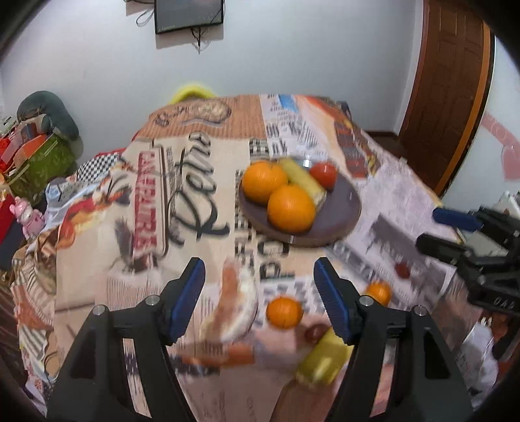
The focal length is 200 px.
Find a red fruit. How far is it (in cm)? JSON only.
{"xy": [324, 172], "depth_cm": 30.1}
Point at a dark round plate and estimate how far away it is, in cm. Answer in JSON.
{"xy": [336, 218], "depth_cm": 28.0}
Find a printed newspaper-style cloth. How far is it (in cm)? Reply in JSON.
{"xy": [165, 205], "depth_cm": 29.6}
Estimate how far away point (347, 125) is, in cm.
52.1
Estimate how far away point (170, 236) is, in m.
0.251
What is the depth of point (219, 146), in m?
0.415
